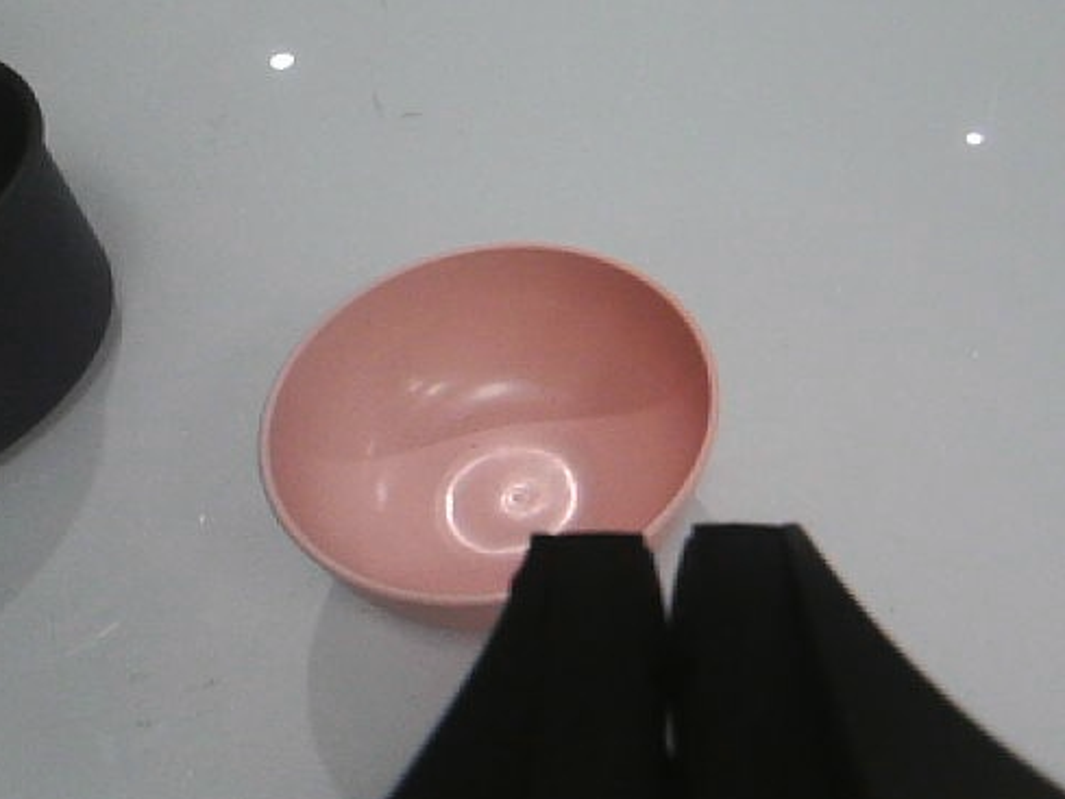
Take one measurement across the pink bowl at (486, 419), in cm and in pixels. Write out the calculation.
Real size ≈ 13.0 cm
Edges: (279, 518), (692, 326)
Size in pixels = √((692 - 279)² + (518 - 326)²) = 455 px
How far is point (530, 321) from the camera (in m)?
0.371
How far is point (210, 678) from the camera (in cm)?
32.7
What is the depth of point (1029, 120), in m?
0.499
